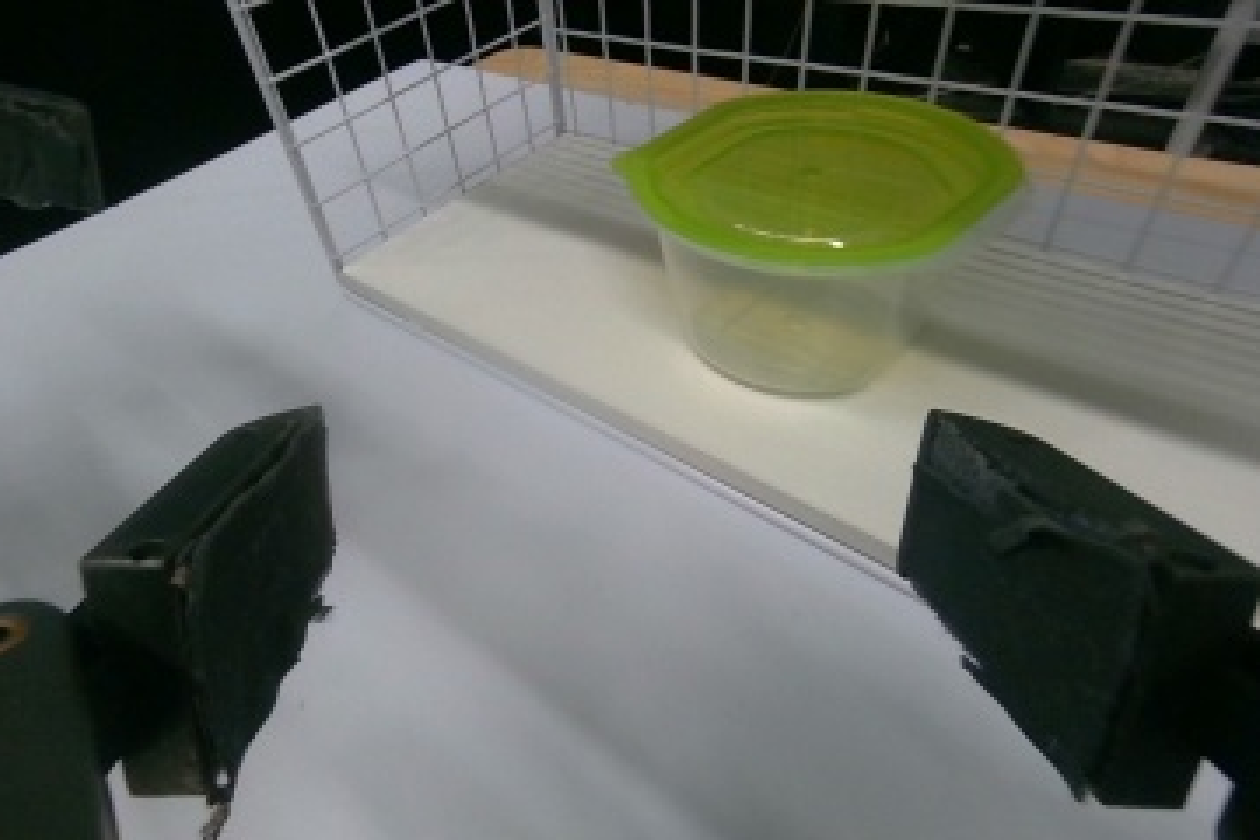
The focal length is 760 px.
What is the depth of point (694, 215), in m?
0.214
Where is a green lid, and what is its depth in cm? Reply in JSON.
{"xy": [813, 180], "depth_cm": 22.8}
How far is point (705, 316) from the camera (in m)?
0.235
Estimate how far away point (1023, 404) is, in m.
0.225
